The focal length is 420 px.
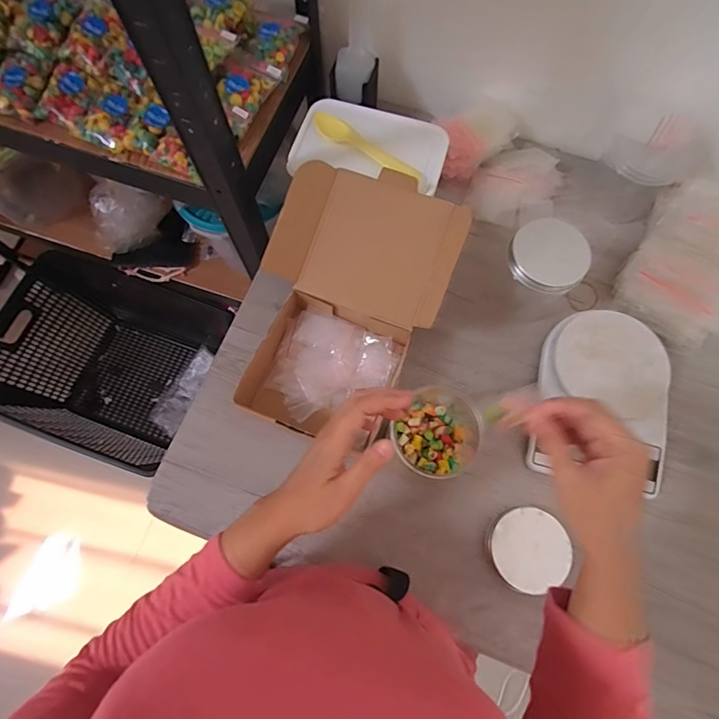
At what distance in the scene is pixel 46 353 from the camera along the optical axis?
128.0 centimetres

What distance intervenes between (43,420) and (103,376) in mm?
276

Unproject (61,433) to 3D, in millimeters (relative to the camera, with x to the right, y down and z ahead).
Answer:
(-786, 196, 1120)

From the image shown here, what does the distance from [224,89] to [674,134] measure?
0.586m

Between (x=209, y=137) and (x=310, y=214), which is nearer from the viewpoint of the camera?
(x=209, y=137)

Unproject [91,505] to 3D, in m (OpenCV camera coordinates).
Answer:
(-0.861, 0.469, 1.364)

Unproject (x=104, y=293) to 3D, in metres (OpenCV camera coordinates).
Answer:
(-0.802, -0.209, 1.337)

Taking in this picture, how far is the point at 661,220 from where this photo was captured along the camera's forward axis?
56.4cm

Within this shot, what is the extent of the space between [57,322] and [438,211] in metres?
1.260

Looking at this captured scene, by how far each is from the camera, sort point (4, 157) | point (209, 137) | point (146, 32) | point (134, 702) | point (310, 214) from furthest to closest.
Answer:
point (4, 157) → point (310, 214) → point (209, 137) → point (146, 32) → point (134, 702)

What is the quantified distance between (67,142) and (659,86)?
824 mm

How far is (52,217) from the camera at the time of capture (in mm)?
1028

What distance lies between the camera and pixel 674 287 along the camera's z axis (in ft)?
1.782

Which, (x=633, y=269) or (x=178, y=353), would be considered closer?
(x=633, y=269)

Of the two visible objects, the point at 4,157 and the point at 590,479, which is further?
the point at 4,157

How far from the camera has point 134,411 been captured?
4.692 ft

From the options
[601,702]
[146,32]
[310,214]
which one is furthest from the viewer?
[310,214]

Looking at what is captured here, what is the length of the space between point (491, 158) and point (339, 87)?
0.836 ft

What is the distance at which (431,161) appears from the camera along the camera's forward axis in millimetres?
545

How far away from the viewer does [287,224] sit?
0.513 metres

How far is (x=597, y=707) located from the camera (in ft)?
0.893

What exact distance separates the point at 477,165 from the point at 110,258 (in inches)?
31.13

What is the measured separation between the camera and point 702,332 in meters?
0.543
